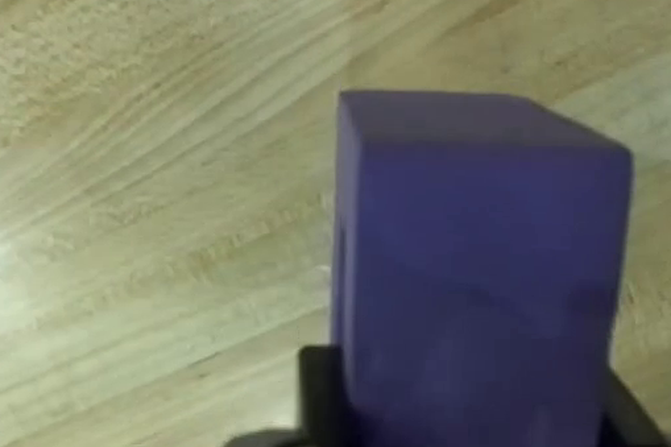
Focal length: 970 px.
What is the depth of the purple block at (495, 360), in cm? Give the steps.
Physical size ≈ 3.8 cm
Edges: (344, 354), (606, 366)
Size in the image = √((606 − 344)² + (366 − 354)²) = 262 px
Distance from the camera = focal length × physical size / size in the image = 970 × 3.8 / 262 = 14.1 cm
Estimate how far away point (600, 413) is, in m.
0.141
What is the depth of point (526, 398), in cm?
13.9
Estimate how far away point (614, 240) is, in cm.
13.4
